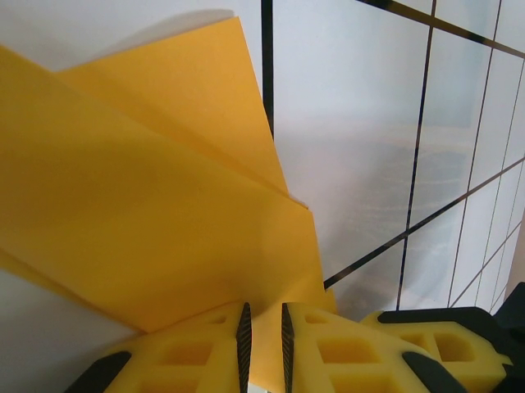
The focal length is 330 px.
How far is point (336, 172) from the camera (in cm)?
11.4
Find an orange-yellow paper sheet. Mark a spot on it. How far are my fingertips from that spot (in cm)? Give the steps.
Where the fingertips would meet: pixel (265, 316), depth ≈ 9.4 cm
Orange-yellow paper sheet: pixel (157, 233), depth ≈ 6.9 cm
Forward = object depth - fingertip depth = 6.9 - 9.4 = -2.5 cm
Right of the fingertips ≈ -2.3 cm
Down from the fingertips ≈ -2.7 cm
Total distance = √(forward² + right² + down²) = √((-2.5)² + (-2.3)² + (-2.7)²) = 4.3 cm
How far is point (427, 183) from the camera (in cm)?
17.6
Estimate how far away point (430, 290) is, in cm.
21.9
